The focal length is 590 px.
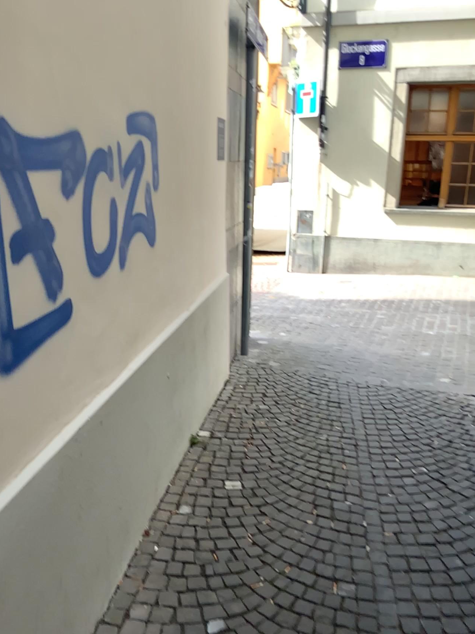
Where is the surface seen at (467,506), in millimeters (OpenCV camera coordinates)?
(1119, 925, 2861)

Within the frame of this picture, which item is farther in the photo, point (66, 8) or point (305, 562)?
point (305, 562)

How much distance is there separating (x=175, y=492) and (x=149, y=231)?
4.19ft

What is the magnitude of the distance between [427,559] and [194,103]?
9.52 ft

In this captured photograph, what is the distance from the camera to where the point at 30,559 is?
63.7 inches

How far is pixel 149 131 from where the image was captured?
2.69m

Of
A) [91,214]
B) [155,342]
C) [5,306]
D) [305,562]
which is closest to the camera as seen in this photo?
[5,306]

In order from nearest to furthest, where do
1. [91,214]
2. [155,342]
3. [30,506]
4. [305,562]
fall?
[30,506]
[91,214]
[305,562]
[155,342]

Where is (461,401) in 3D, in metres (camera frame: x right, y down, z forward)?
(1.61, 0.60, 4.23)

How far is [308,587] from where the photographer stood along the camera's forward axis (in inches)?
89.9

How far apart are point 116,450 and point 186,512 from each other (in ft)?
1.77

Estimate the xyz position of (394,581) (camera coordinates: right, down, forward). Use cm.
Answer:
(63, 106, 234)

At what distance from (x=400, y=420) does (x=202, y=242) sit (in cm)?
185

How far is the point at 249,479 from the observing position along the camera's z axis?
3.08 m

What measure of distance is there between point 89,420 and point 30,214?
77 centimetres

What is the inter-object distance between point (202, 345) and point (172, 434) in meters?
0.93

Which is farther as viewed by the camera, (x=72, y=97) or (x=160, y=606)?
(x=160, y=606)

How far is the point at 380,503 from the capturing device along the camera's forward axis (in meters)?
2.90

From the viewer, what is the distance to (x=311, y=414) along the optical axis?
399 cm

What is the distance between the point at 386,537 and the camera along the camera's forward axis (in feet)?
8.63

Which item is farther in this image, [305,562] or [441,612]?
[305,562]

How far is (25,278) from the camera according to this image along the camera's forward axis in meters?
1.58

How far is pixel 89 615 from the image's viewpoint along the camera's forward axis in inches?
82.1
